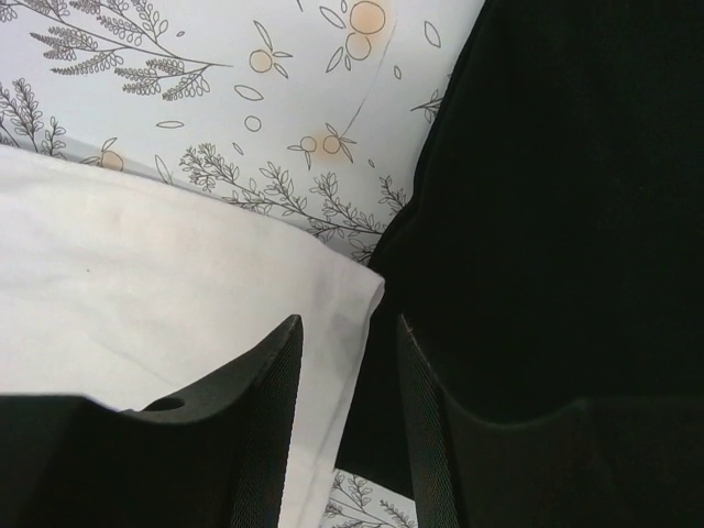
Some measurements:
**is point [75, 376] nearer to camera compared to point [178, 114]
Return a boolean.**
False

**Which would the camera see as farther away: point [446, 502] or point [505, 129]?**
Point [505, 129].

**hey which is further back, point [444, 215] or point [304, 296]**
Point [304, 296].

